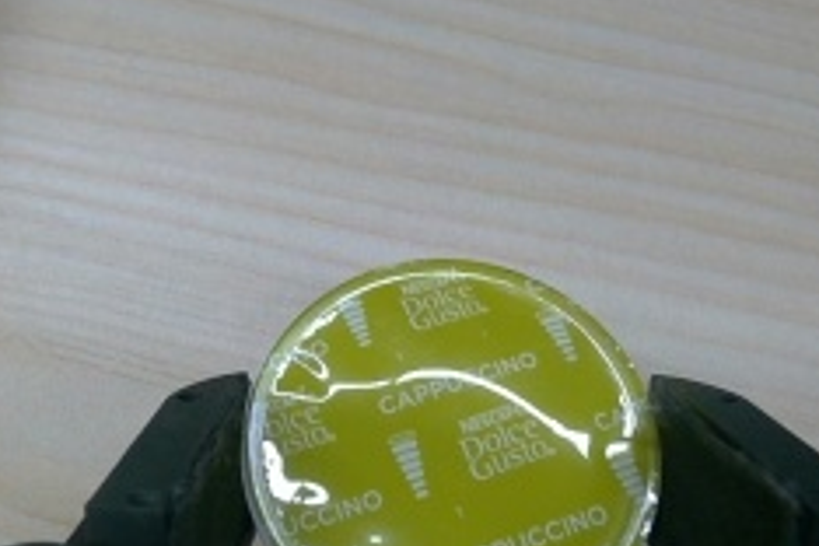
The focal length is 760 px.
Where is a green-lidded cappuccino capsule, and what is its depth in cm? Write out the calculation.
Location: (449, 467)
Endpoints: (246, 456), (656, 456)
Size in the image = 656 - 246 = 410 px
Actual size ≈ 4.5 cm
Distance from the camera = focal length * actual size / size in the image = 760 * 4.5 / 410 = 8.3 cm
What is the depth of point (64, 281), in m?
0.15
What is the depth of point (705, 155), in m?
0.17
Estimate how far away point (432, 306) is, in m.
0.09
